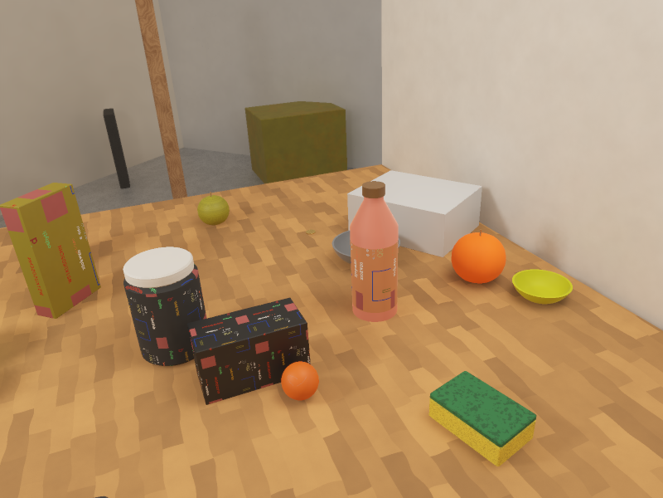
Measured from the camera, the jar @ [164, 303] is 617 mm away.
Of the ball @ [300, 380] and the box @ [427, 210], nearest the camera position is the ball.
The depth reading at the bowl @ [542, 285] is 785 mm.
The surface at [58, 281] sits 770 mm from the camera.
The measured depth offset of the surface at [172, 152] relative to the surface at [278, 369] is 1505 mm.
